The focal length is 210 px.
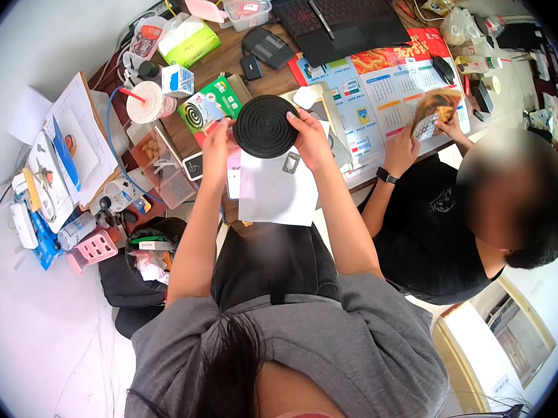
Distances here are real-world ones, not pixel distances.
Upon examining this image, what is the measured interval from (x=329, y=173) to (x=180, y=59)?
1.393 ft

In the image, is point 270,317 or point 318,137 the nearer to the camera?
point 270,317

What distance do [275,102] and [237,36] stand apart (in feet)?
0.861

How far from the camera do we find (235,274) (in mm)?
524

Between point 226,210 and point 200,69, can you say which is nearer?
point 200,69

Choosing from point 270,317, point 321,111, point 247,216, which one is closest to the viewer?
point 270,317

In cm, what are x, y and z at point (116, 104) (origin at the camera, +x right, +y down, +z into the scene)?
(-51.9, -35.0, 47.9)

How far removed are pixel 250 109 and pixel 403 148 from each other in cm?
36.5

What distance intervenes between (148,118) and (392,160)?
22.63 inches

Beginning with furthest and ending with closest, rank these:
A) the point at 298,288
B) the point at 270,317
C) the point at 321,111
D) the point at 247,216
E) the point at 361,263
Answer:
the point at 247,216, the point at 321,111, the point at 298,288, the point at 361,263, the point at 270,317

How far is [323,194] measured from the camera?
389 millimetres

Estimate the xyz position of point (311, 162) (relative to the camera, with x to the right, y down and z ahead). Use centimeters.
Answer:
(5.9, -8.6, 38.3)

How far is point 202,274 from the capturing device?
33.7 centimetres

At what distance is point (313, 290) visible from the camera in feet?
1.430

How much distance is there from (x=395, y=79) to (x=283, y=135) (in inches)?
16.03

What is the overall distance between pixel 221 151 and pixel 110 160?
0.309 meters

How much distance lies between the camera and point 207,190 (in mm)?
339

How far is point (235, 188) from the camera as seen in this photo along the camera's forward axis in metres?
0.552

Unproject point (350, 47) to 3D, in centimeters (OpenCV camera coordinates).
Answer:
(19.2, -41.8, 41.3)

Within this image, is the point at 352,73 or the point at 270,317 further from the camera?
the point at 352,73

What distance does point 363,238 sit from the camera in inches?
14.08

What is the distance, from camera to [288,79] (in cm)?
45.9

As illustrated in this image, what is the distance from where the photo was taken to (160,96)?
1.142 feet
